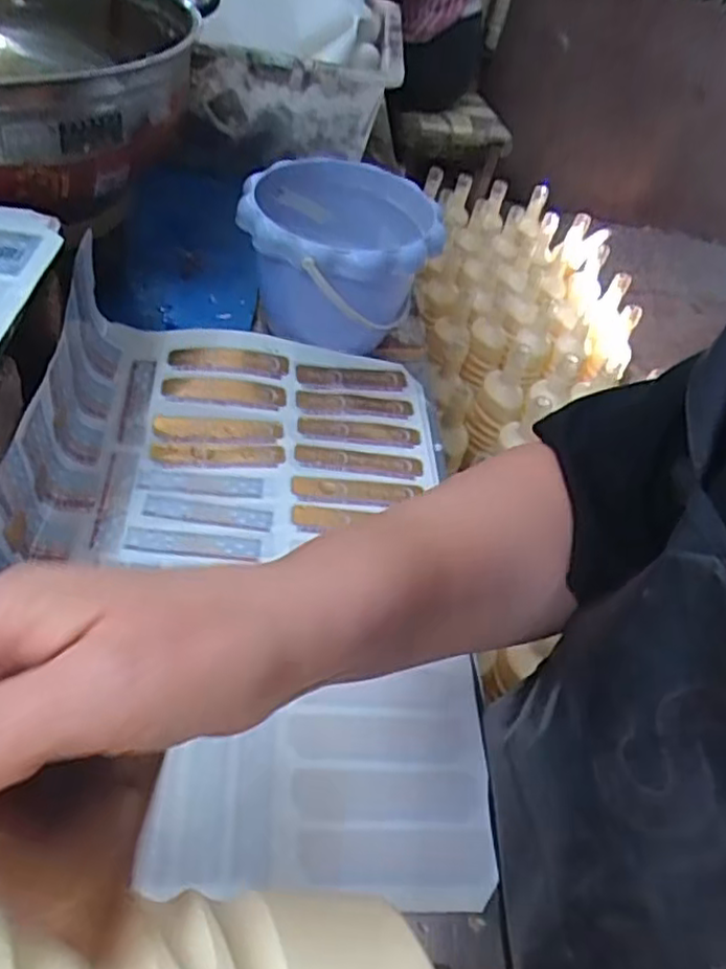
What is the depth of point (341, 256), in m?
0.497
